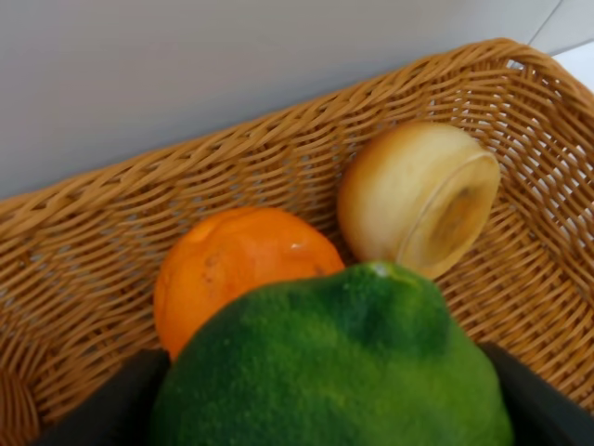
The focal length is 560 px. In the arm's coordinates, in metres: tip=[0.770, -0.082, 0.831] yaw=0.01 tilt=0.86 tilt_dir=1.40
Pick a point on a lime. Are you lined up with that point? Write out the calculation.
Lime: pixel (334, 373)
Spot straight below the gripper: (317, 364)
Gap right in the picture: about -0.008 m (measured parallel to the ground, though from here the point appears right of the landing spot)
Gap up in the picture: about -0.010 m
Picture right, in the arm's axes = (cos(yaw), sin(yaw)) = (cos(0.01), sin(0.01)) = (1.000, 0.010)
Picture up, in the arm's axes = (-sin(yaw), cos(yaw)) = (-0.010, 1.000)
Move = gap right * picture right + gap up * picture up = -0.008 * (1.000, 0.010) + (-0.010) * (-0.010, 1.000) = (-0.008, -0.010) m
Goal = tip + move = (0.770, -0.082) + (-0.008, -0.010) = (0.762, -0.092) m
Length of the move = sqrt((-0.008)^2 + (-0.010)^2) = 0.013 m
Lined up (within 0.02 m)? 0.013 < 0.02, so yes
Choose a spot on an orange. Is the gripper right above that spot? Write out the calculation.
Orange: pixel (237, 265)
Spot straight below the gripper: (317, 364)
Gap right in the picture: about -0.015 m
Gap up in the picture: about 0.044 m
Picture right, in the arm's axes = (cos(yaw), sin(yaw)) = (cos(0.01), sin(0.01)) = (1.000, 0.010)
Picture up, in the arm's axes = (-sin(yaw), cos(yaw)) = (-0.010, 1.000)
Move = gap right * picture right + gap up * picture up = -0.015 * (1.000, 0.010) + 0.044 * (-0.010, 1.000) = (-0.015, 0.044) m
Goal = tip + move = (0.770, -0.082) + (-0.015, 0.044) = (0.755, -0.038) m
Length of the move = sqrt((-0.015)^2 + 0.044^2) = 0.046 m
Lined up (within 0.02 m)? 0.046 >= 0.02, so no
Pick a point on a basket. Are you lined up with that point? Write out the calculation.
Basket: pixel (84, 233)
Spot straight below the gripper: (317, 364)
Gap right in the picture: about -0.067 m
Gap up in the picture: about 0.060 m
Picture right, in the arm's axes = (cos(yaw), sin(yaw)) = (cos(0.01), sin(0.01)) = (1.000, 0.010)
Picture up, in the arm's axes = (-sin(yaw), cos(yaw)) = (-0.010, 1.000)
Move = gap right * picture right + gap up * picture up = -0.067 * (1.000, 0.010) + 0.060 * (-0.010, 1.000) = (-0.068, 0.059) m
Goal = tip + move = (0.770, -0.082) + (-0.068, 0.059) = (0.702, -0.023) m
Length of the move = sqrt((-0.068)^2 + 0.059^2) = 0.090 m
Lined up (within 0.02 m)? 0.090 >= 0.02, so no
